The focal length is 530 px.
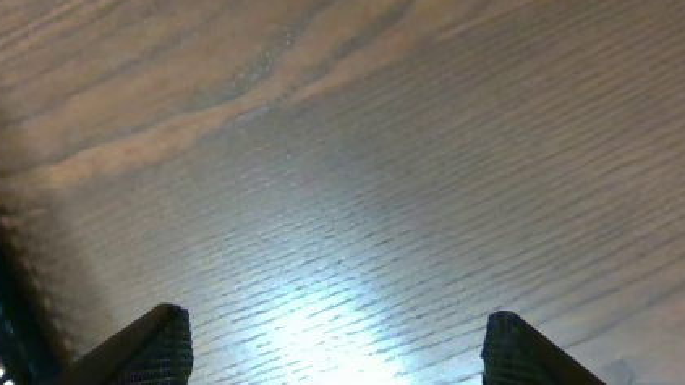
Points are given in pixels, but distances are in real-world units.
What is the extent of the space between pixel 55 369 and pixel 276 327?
0.408 ft

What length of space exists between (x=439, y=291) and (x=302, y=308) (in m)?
0.070

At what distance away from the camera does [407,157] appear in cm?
25.3

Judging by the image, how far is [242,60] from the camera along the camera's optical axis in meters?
0.247

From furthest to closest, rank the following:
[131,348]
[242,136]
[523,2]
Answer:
[242,136] → [523,2] → [131,348]

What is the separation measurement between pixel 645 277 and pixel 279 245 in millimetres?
179

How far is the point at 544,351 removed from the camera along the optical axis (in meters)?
0.077

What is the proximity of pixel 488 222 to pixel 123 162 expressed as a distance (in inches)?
7.23

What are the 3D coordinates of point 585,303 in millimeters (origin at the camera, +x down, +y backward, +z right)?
(54, -263, 119)

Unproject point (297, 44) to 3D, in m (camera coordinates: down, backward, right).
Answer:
(-0.070, -0.243, -0.021)

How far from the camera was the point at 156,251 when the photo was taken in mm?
273

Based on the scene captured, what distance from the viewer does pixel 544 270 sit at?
0.856ft

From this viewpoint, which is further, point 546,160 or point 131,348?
point 546,160

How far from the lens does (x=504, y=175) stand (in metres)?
0.251

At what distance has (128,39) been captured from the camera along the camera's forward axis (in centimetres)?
24.8

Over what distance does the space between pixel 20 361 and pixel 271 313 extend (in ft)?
0.416

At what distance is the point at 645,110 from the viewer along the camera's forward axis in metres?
0.240

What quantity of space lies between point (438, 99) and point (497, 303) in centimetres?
10.6

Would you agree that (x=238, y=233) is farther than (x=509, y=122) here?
Yes

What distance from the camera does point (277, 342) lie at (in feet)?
0.920

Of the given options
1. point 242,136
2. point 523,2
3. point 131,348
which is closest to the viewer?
point 131,348

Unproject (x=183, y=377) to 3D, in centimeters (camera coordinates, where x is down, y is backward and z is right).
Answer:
(3.3, -9.6, -2.8)

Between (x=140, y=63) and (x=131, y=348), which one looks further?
(x=140, y=63)
